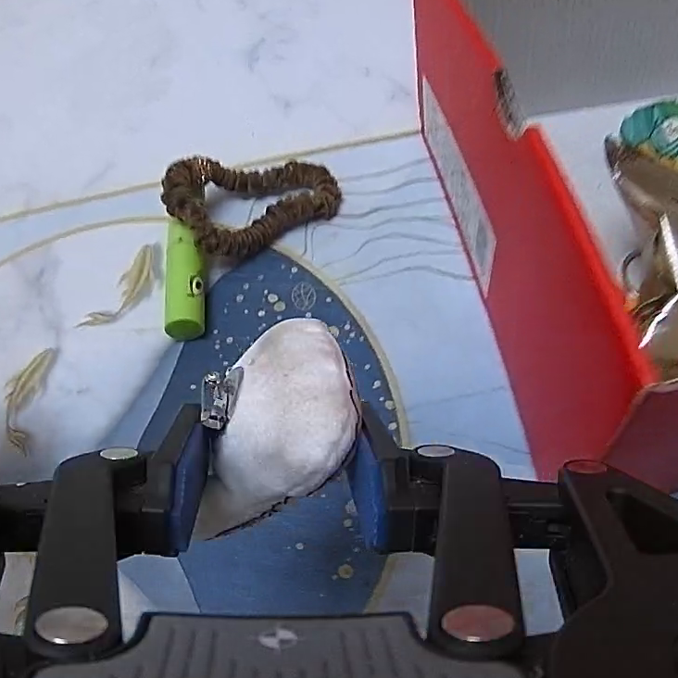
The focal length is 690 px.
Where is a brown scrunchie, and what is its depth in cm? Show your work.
Location: (320, 195)
Opposite edges: (164, 205), (336, 213)
Size in pixels = √((336 − 164)² + (213 − 205)²) = 172 px
Real size ≈ 7.8 cm
Depth = focal length × real size / size in pixels = 690 × 7.8 / 172 = 31.3 cm
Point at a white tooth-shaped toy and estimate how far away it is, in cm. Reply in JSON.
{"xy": [295, 417], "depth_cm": 12.5}
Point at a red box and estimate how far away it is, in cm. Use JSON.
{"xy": [547, 32], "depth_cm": 29.8}
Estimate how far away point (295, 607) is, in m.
0.215
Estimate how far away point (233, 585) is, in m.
0.223
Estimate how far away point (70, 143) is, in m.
0.387
